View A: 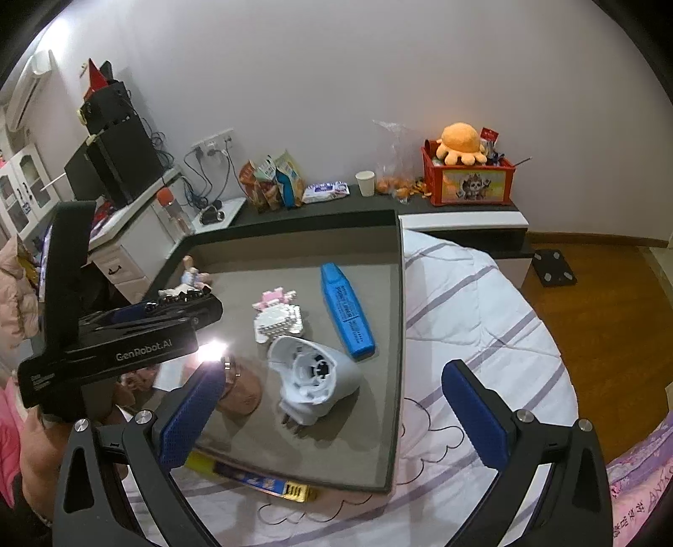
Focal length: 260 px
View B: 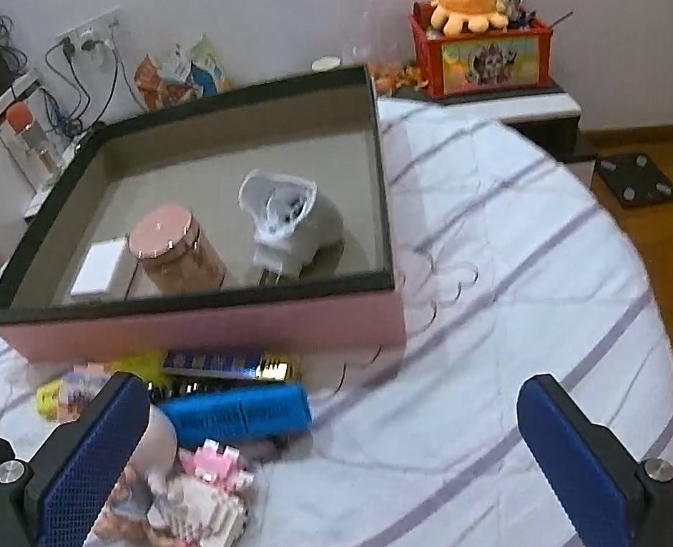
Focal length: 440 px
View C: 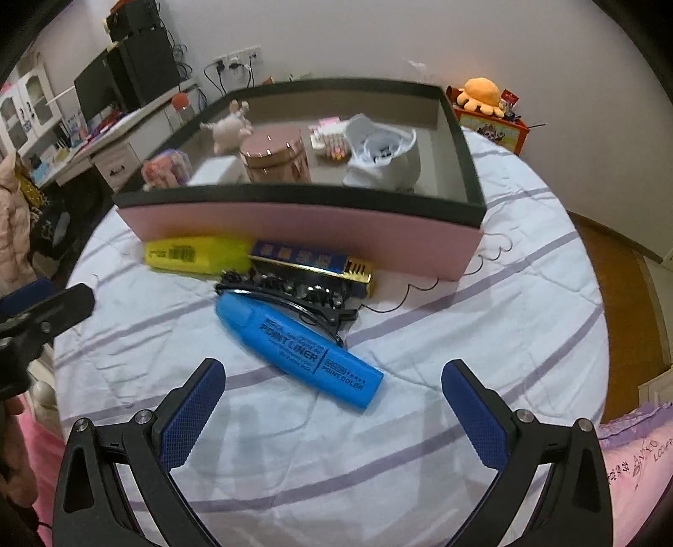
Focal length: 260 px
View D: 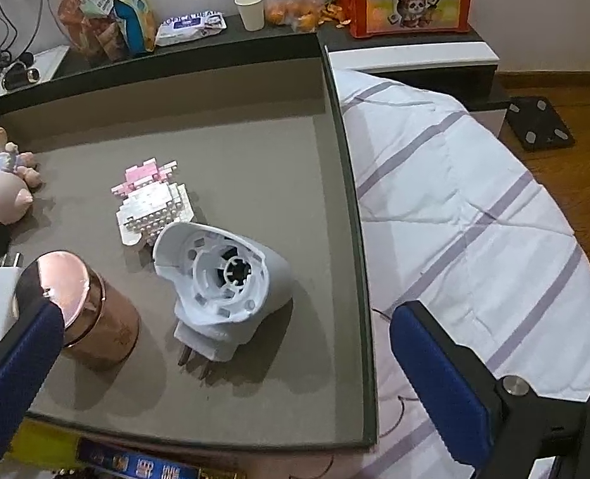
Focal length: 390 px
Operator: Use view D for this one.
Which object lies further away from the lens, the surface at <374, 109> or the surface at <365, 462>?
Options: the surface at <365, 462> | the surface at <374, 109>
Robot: the surface at <374, 109>
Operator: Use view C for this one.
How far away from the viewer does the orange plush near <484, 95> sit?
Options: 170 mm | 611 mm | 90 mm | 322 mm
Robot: 611 mm
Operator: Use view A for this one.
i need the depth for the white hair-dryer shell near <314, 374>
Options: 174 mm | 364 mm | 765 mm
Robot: 174 mm
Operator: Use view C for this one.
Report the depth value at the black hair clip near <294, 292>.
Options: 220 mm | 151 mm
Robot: 151 mm
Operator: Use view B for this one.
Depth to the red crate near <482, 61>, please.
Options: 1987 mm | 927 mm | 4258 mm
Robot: 927 mm
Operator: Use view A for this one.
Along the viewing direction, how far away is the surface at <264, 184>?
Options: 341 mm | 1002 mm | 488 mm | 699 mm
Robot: 1002 mm
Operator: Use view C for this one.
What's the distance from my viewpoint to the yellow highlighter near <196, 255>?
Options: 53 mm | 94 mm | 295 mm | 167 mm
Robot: 167 mm
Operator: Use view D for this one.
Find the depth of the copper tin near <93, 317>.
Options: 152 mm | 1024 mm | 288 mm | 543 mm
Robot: 152 mm
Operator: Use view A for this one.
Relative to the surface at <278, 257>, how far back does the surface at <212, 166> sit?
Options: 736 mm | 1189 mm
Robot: 736 mm
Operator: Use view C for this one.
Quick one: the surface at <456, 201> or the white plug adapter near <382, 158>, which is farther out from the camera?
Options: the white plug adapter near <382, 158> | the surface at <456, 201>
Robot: the white plug adapter near <382, 158>
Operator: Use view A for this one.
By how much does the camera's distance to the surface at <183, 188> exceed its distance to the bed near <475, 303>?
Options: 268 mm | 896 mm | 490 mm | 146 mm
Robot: 896 mm
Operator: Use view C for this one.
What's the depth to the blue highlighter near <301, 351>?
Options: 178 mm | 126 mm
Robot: 126 mm
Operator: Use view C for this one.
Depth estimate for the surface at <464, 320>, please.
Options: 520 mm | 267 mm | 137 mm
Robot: 137 mm
